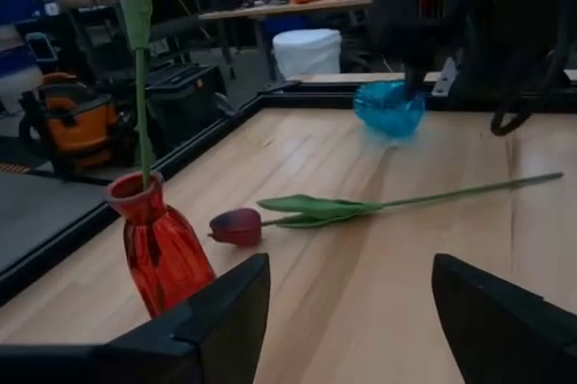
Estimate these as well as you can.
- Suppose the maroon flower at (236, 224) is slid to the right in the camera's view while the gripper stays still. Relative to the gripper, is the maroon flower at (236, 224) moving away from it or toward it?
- Toward it.
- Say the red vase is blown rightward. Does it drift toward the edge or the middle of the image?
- The middle.
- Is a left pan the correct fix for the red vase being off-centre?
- Yes.
